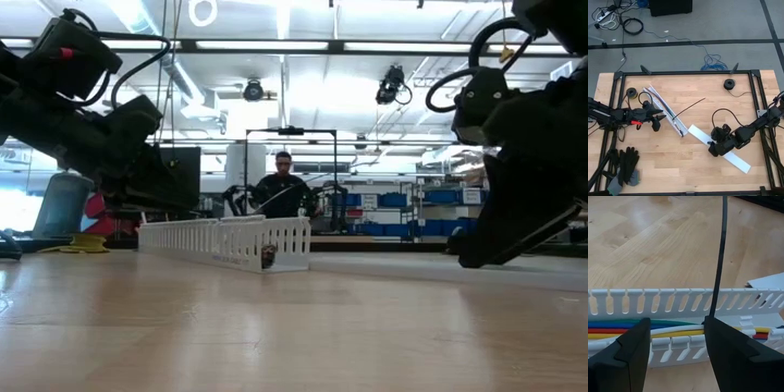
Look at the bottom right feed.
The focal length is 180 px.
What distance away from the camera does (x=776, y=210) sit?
0.54 m

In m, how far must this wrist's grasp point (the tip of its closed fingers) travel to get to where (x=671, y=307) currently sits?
0.09

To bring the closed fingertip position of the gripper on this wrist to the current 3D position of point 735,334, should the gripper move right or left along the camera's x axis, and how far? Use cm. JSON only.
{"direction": "right", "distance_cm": 2.8}

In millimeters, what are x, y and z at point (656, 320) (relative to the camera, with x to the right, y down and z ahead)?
(-32, 28, 183)

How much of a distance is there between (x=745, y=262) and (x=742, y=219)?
185 millimetres

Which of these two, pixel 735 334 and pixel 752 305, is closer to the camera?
pixel 735 334

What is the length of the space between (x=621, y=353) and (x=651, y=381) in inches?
3.85

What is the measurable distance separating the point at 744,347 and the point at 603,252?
0.23m

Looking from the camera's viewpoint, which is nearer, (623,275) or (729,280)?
(623,275)

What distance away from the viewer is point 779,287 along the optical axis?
0.27 meters

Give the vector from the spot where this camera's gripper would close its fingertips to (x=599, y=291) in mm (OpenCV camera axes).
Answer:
(-69, -22, 35)

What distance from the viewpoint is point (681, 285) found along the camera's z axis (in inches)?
9.09

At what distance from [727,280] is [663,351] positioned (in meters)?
0.17

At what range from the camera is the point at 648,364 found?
0.468 feet

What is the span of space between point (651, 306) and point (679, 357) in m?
0.06

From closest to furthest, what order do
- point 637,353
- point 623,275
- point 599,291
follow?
1. point 637,353
2. point 599,291
3. point 623,275

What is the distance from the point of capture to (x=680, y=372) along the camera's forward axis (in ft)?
0.51

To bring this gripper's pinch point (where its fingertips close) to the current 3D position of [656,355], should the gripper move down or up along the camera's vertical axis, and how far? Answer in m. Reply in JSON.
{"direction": "down", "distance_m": 0.027}

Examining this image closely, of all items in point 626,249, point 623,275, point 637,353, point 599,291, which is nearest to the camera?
point 637,353

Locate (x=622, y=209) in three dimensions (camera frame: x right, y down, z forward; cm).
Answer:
(-12.5, -16.7, 33.3)

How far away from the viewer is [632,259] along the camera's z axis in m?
0.24

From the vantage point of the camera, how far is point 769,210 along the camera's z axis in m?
0.53

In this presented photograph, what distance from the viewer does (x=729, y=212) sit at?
1.476 feet

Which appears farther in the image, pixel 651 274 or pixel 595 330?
pixel 651 274

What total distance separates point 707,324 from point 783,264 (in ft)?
0.96

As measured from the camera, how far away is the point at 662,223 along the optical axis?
0.33 metres

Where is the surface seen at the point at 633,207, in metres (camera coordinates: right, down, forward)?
(-0.107, -0.179, 0.350)
